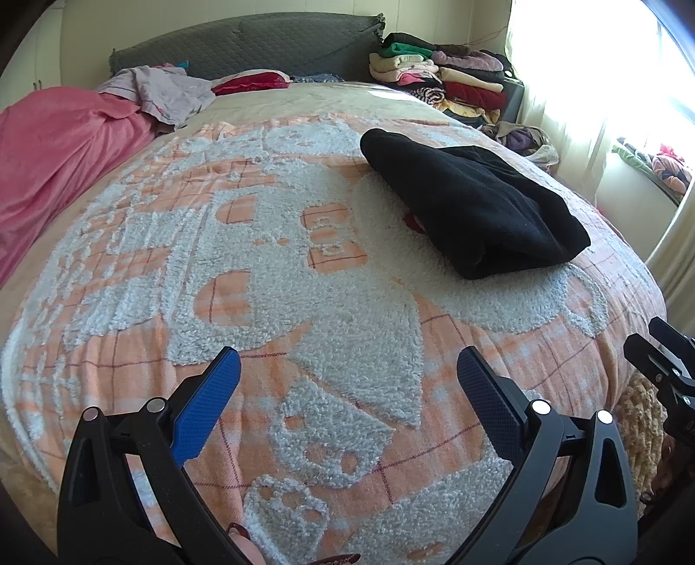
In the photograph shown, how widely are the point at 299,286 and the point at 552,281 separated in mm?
245

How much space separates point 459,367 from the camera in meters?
0.107

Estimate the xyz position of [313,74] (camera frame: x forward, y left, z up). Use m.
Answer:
(1.511, 0.237, 1.456)

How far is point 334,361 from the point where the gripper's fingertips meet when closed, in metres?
0.025

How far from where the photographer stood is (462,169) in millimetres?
224

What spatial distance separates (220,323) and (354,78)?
2087mm

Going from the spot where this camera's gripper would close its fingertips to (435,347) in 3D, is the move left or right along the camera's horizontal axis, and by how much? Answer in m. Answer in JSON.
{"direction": "right", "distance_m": 0.057}

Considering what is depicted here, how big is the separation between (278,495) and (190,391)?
0.078 m

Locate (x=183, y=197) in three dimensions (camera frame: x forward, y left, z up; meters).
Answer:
(0.271, 0.199, 0.096)

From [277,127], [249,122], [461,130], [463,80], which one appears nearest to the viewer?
[277,127]

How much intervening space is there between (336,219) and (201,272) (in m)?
0.133

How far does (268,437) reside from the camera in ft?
0.384

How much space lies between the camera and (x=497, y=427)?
68 mm

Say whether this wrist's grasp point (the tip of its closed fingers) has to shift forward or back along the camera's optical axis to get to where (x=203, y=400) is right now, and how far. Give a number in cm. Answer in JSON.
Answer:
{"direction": "back", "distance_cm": 5.5}

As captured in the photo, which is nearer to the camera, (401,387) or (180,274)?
(401,387)

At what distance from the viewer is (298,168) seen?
13.15 inches

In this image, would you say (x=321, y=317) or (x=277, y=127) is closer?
(x=321, y=317)

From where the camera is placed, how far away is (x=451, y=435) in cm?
12.5

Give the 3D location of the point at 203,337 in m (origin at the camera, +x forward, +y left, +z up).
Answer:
(0.150, 0.091, -0.038)

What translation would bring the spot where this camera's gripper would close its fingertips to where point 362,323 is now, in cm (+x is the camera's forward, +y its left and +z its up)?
(3.8, -1.1, 0.5)

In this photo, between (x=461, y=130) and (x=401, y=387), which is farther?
(x=461, y=130)

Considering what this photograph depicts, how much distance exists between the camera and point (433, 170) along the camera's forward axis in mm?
218

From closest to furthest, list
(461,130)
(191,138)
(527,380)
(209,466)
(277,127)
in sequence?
(209,466)
(527,380)
(191,138)
(277,127)
(461,130)

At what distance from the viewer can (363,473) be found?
0.364 feet

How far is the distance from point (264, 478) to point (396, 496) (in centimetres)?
6.9

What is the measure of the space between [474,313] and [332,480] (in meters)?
0.146

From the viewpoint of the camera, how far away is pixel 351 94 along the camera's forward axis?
3.172ft
